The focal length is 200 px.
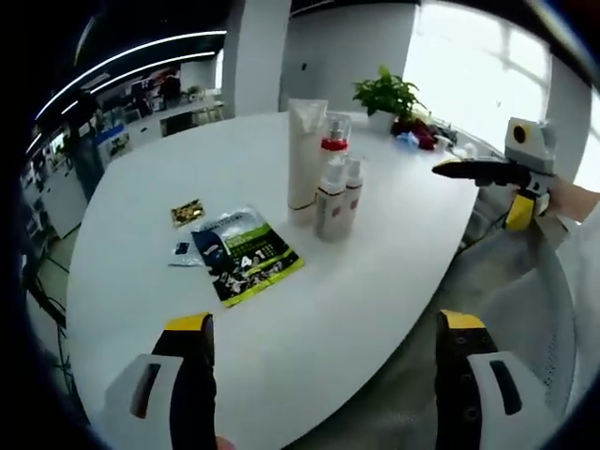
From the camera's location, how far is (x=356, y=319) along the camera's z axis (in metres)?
0.209

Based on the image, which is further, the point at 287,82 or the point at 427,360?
the point at 287,82

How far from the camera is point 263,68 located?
1.941 m

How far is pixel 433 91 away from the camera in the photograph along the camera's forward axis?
1542mm

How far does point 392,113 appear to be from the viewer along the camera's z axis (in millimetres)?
841

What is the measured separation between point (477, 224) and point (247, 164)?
4.749ft

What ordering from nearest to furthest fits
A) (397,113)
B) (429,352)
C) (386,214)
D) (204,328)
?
1. (204,328)
2. (429,352)
3. (386,214)
4. (397,113)

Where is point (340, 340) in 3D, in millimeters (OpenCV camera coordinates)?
(24, 117, 189)

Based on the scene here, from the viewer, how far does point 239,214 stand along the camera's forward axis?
31.7 cm

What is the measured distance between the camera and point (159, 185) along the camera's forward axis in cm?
36.7

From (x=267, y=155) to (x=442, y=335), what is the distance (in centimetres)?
55.7

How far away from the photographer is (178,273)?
21.6 cm

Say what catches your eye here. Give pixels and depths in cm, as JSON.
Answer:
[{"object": "small gold packet", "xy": [187, 213], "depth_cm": 30.5}, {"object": "small dark packet", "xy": [183, 251], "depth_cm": 24.3}, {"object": "red collar", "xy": [334, 145], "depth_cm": 25.6}, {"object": "round white desk", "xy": [376, 309], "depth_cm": 22.0}, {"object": "green sachet", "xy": [247, 254], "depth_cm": 25.5}, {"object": "tall white tube", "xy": [305, 149], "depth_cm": 23.3}]

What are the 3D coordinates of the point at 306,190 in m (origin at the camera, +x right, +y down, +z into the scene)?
(-0.018, -0.057, 0.276)

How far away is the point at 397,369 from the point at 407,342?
0.130 feet

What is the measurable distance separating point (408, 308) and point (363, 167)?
1.348ft

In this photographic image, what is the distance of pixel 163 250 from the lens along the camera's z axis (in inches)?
9.30

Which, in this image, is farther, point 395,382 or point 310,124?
point 310,124
